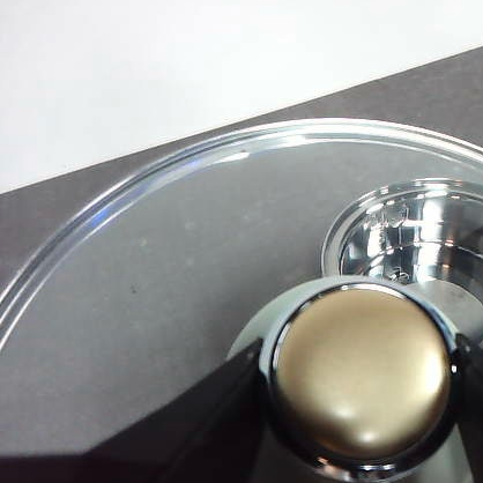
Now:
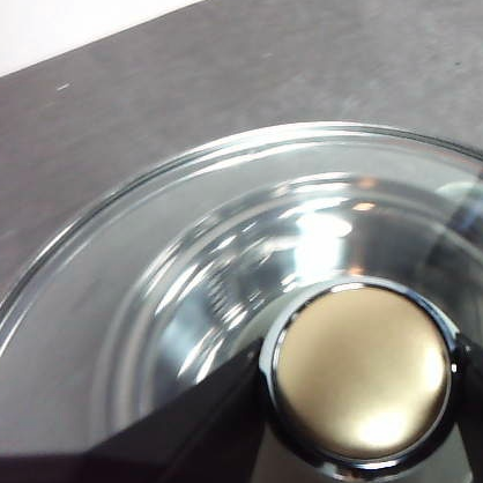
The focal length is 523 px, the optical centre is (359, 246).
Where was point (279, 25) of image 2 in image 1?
[429, 96]
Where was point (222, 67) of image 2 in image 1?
[388, 121]
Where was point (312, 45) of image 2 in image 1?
[451, 110]
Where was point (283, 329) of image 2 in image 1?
moved
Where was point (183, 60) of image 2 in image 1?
[363, 115]
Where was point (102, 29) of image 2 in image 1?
[316, 92]
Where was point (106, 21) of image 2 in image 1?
[320, 87]
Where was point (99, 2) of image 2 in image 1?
[319, 76]
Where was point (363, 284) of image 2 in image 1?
moved
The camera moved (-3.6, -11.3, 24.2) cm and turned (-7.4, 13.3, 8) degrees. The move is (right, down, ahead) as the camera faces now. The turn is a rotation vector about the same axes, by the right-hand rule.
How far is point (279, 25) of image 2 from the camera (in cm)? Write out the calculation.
Same point in image 1: (429, 96)
Lens distortion: small
Corrected for the turn = (429, 96) rotated by (7.4, -13.3, -8) degrees = (280, 19)
Parallax in y = 19 - 25 = -6 px, too small to triangulate
Estimated depth ≈ 65.6 cm
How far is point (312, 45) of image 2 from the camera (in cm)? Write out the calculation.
Same point in image 1: (451, 110)
Lens distortion: small
Corrected for the turn = (451, 110) rotated by (7.4, -13.3, -8) degrees = (305, 33)
Parallax in y = 33 - 45 = -12 px
Pixels from centre = 33 - 246 = -213 px
Depth = (focal length × move down - pixels from centre × move ahead) / parallax = (523 × (-11.3) - (-213) × 24.2) / (-12) = (-5909.9 - (-5154.6)) / (-12) = -755.3 / (-12) = 62.9 cm
